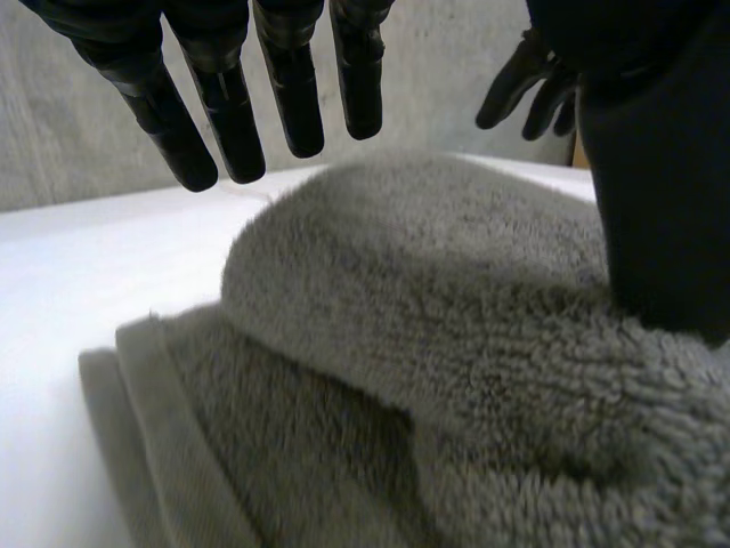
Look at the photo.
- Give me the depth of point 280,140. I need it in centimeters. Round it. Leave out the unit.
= 71
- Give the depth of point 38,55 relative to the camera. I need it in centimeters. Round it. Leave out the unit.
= 50
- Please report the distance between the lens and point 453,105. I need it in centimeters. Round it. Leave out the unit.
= 93
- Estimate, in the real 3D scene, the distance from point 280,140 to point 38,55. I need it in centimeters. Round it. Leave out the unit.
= 31
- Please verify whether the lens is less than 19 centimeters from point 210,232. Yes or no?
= No
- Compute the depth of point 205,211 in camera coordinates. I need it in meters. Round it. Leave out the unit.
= 0.52
